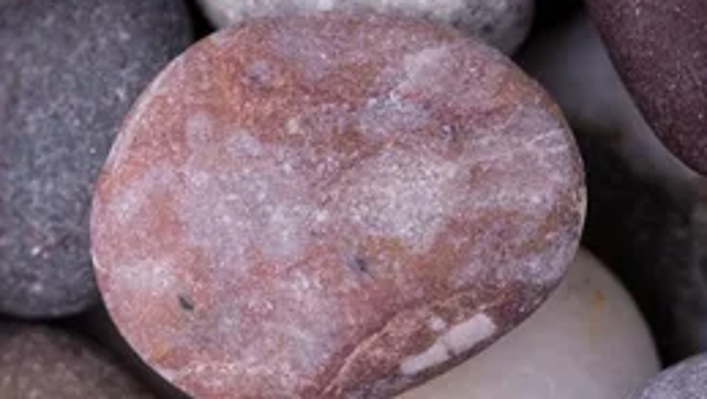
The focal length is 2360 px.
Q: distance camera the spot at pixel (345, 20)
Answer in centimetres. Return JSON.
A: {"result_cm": 18.7}
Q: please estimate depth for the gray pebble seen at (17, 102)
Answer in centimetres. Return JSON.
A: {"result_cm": 20.3}
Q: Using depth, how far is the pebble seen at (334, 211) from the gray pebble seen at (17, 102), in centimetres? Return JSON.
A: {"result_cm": 3.5}
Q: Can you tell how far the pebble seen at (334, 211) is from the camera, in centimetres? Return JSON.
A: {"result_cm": 18.1}
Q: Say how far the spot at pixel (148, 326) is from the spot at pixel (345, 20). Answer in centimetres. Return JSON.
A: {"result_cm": 2.9}
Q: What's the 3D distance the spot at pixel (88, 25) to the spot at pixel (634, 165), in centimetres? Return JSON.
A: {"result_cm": 4.9}
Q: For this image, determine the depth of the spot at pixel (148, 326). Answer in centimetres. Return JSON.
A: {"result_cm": 18.6}
